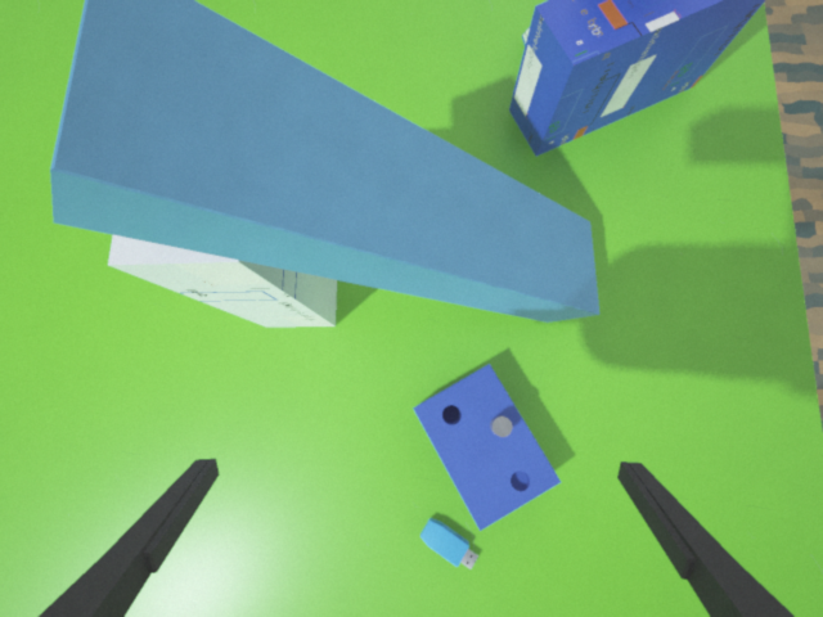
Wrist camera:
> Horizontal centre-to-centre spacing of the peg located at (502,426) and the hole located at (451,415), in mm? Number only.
25
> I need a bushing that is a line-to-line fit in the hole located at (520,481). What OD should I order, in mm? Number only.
10
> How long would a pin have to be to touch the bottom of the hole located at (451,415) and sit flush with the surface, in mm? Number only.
20
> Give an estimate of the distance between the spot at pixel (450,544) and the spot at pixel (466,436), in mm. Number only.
59
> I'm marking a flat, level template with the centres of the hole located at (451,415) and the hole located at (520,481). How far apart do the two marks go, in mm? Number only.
47
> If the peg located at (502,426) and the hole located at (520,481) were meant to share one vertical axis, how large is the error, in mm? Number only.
29
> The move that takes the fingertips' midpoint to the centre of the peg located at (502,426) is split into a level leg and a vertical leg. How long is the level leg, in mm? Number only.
38
